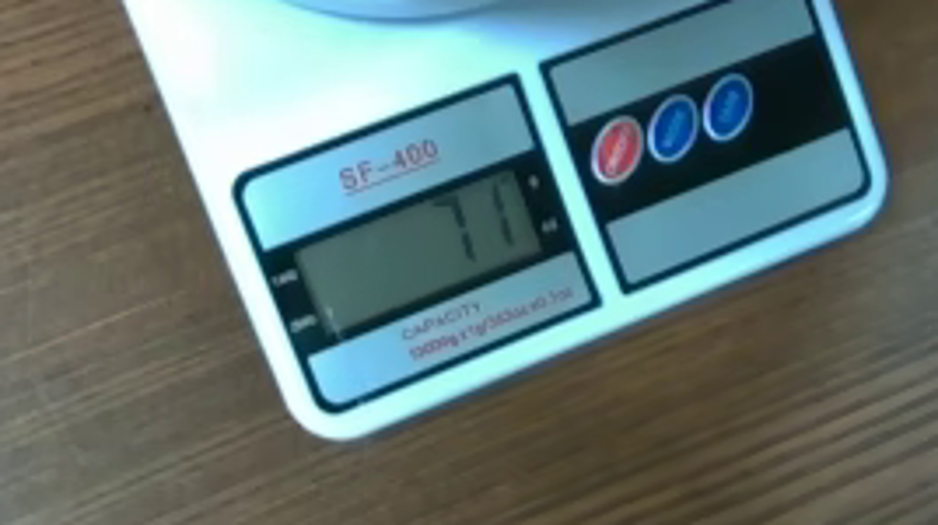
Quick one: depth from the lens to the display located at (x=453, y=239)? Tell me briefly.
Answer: Around 9.9 in.
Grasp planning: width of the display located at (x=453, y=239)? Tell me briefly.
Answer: Somewhere near 0.8 in.
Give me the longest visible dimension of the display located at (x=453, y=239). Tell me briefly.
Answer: I'd say 2.0 in.
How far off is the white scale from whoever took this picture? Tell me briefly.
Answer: Its depth is about 10.0 in.
